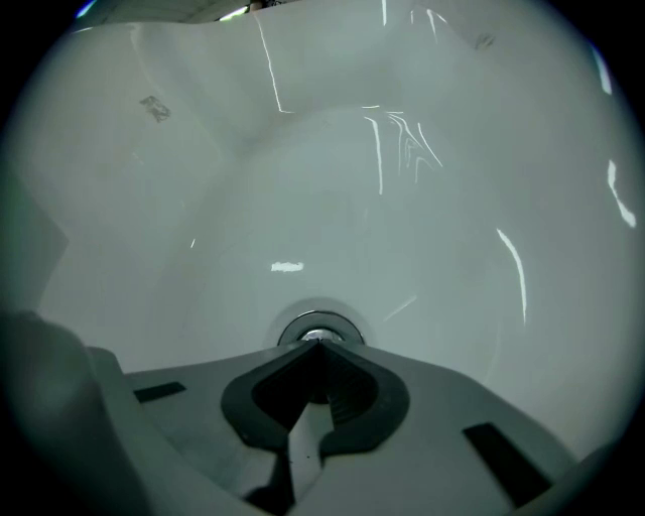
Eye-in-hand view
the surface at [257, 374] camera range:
2 inches
